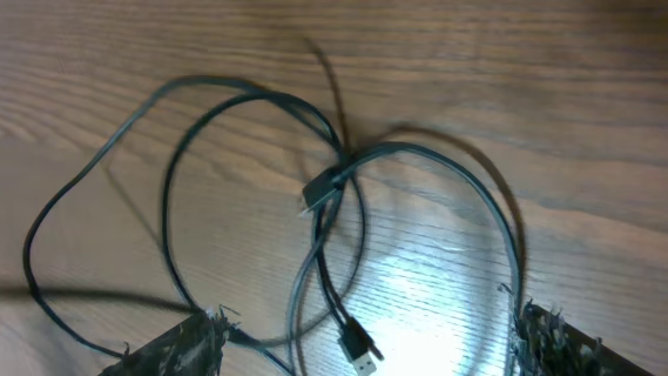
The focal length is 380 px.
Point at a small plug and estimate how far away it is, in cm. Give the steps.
Pixel: (356, 342)
Edges: (345, 327), (374, 371)
Size in pixels = sqrt((374 - 345)^2 + (371 - 327)^2) = 53 px
Real size: about 3.5 cm
Distance = focal length * real size / size in pixels = 380 * 3.5 / 53 = 25.1 cm
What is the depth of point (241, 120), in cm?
26.9
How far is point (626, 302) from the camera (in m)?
0.186
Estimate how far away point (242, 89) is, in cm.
26.4
